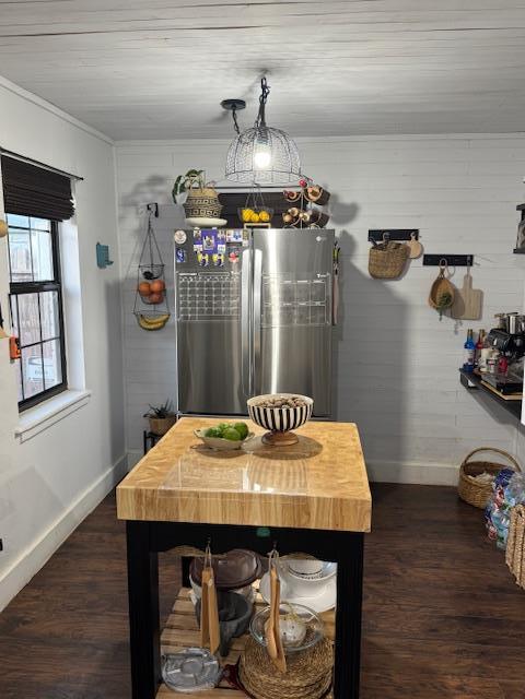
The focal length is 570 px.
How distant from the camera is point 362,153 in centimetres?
407

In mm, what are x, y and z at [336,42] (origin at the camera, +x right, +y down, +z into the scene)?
(294, -1226, 2287)

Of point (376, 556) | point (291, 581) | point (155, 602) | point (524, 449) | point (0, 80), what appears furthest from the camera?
point (524, 449)

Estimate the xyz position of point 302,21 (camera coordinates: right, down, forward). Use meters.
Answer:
(0.15, -1.19, 2.09)

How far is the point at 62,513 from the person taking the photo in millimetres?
3451

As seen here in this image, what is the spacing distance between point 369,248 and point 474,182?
0.84 meters

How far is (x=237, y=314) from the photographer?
3645 millimetres

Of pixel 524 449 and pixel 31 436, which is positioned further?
pixel 524 449

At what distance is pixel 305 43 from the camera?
229 centimetres

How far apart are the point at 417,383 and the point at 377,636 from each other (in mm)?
2055

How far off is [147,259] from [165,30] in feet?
7.53

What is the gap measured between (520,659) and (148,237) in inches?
136

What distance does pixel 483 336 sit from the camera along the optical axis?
409cm

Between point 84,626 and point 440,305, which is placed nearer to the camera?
point 84,626

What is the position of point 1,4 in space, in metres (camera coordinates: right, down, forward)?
(-0.89, -1.18, 1.97)

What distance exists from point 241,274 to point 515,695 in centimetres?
253

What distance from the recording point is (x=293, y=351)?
3.63 m

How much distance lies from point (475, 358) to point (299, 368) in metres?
1.36

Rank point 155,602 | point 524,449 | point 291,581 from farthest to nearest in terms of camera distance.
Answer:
point 524,449
point 291,581
point 155,602

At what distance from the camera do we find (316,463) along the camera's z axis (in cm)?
194

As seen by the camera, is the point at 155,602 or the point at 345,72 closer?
the point at 155,602

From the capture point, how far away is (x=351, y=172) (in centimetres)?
410

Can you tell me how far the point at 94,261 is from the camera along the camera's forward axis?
12.8 feet
